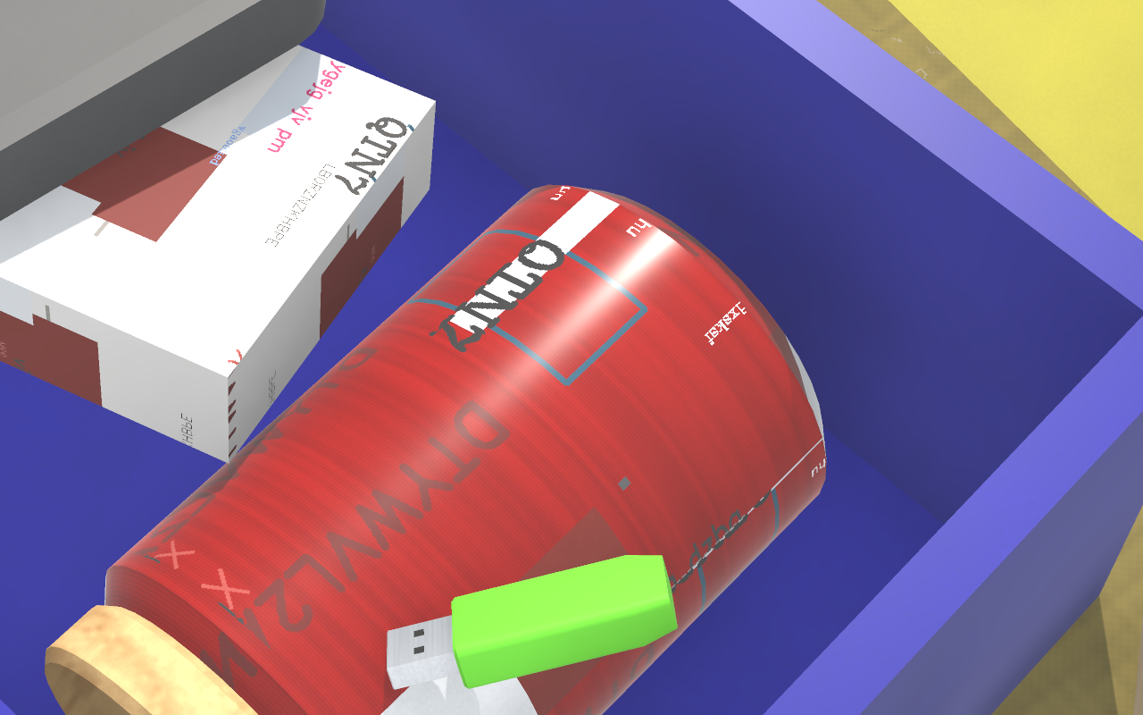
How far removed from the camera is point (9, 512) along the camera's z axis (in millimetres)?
558

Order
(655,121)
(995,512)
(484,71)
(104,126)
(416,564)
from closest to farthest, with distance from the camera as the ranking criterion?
(995,512) → (416,564) → (104,126) → (655,121) → (484,71)

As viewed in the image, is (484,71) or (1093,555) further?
(484,71)

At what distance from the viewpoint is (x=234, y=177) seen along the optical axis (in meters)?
0.505

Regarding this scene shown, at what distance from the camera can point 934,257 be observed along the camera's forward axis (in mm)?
490

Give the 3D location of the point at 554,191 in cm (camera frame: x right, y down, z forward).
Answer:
(-0.3, -3.2, 51.4)

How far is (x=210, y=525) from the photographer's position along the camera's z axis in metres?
0.474

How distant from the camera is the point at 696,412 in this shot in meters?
0.487

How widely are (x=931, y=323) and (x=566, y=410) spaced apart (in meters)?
0.076

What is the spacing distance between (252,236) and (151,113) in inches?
1.23

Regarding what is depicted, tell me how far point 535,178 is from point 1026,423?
137 millimetres

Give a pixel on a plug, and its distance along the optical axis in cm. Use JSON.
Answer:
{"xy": [538, 624], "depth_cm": 44.4}

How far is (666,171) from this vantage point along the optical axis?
21.40 inches

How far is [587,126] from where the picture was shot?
1.823 feet

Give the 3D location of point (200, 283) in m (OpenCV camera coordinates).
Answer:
(-0.068, -0.013, 0.487)

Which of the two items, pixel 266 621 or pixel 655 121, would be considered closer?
pixel 266 621

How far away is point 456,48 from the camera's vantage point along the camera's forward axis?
57.6 cm

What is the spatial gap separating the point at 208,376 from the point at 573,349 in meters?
0.066
